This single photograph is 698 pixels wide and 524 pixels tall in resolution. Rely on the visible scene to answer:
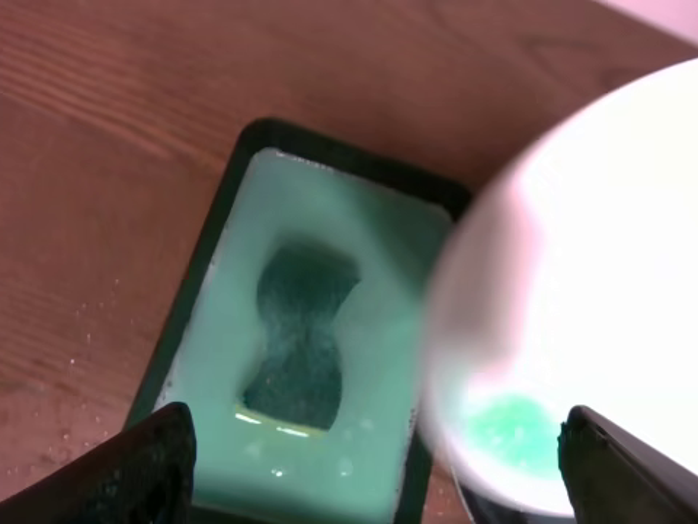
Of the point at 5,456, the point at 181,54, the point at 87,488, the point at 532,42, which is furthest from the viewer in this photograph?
the point at 532,42

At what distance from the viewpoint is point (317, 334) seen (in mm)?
341

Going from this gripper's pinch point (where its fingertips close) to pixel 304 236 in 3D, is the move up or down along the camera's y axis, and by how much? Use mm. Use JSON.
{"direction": "up", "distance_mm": 53}

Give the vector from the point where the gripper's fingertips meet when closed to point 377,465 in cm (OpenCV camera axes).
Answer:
(1.5, 10.6, 23.0)

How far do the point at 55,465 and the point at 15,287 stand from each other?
0.118 meters

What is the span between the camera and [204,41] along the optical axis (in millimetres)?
402

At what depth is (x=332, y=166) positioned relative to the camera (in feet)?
1.229

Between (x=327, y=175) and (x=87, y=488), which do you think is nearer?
(x=87, y=488)

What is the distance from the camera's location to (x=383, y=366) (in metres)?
0.345

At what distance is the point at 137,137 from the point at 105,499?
0.350 metres

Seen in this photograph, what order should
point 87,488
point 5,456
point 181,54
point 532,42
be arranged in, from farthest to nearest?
1. point 532,42
2. point 181,54
3. point 5,456
4. point 87,488

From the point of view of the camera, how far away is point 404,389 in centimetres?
34.3

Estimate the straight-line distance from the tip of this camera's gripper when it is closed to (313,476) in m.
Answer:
0.249

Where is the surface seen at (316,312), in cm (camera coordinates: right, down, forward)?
(-2.3, 3.6, 34.5)

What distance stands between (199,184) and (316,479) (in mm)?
230

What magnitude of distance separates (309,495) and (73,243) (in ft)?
0.775

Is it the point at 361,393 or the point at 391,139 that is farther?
the point at 391,139

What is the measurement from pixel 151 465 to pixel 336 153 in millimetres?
310

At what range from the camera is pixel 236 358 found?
329 millimetres

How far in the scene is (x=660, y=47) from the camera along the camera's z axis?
50.1 cm

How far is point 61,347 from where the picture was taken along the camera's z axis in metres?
0.319

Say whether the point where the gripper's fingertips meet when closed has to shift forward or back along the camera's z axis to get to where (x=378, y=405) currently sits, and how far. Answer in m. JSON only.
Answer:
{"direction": "forward", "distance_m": 0.241}

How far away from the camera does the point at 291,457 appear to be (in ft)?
1.041

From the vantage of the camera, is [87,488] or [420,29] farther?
[420,29]

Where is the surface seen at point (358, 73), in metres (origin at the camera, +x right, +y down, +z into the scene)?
(0.009, -0.168, 0.420)

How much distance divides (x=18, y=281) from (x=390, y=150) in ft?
0.947

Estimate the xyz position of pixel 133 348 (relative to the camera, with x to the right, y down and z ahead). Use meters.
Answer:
(-0.145, 0.058, 0.327)
